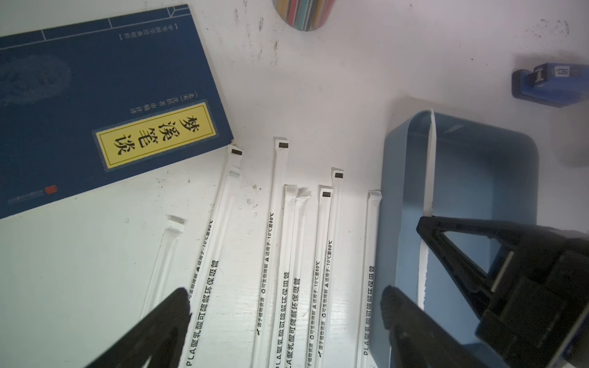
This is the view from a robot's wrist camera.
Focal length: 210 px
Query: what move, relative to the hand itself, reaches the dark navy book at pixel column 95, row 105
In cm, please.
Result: Left by 16.4 centimetres / up by 6.4 centimetres / forward by 11.9 centimetres.
